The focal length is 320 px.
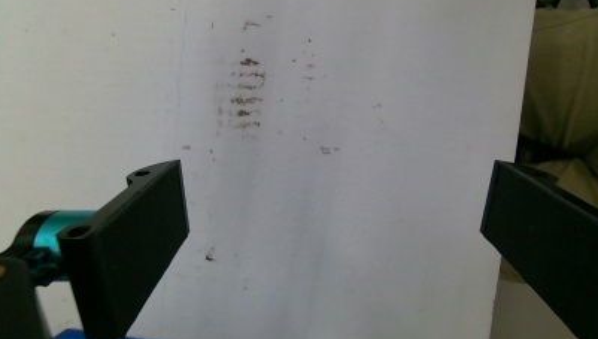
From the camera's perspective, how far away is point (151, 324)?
30.8 centimetres

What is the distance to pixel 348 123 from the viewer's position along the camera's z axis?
28.2cm

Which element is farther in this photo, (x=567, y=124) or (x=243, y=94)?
(x=567, y=124)

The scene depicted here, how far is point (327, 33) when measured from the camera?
0.919ft

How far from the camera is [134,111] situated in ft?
0.980

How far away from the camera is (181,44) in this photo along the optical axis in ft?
0.958

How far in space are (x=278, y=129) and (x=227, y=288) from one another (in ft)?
0.502

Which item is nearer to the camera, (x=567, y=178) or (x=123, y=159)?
(x=123, y=159)

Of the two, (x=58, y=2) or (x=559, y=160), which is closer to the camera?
(x=58, y=2)

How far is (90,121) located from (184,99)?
9.3 cm

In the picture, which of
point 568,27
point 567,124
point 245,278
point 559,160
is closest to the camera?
point 245,278

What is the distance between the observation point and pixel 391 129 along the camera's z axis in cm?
27.9

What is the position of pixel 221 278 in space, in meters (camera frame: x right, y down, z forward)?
(-0.071, 0.100, 0.299)

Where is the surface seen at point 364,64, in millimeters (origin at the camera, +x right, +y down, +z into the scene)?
(57, -91, 279)

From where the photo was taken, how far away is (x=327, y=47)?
0.921ft

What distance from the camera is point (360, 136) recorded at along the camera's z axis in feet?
0.926

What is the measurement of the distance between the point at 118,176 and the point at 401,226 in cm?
26.2

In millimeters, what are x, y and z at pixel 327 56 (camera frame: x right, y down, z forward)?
(25, -99, 281)

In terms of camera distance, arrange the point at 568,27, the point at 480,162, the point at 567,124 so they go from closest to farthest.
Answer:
the point at 480,162
the point at 568,27
the point at 567,124

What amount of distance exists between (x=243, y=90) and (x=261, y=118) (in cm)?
3.0

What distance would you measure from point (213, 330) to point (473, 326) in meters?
0.234

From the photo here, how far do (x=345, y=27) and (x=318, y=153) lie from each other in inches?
4.39

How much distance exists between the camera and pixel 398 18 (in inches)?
10.80
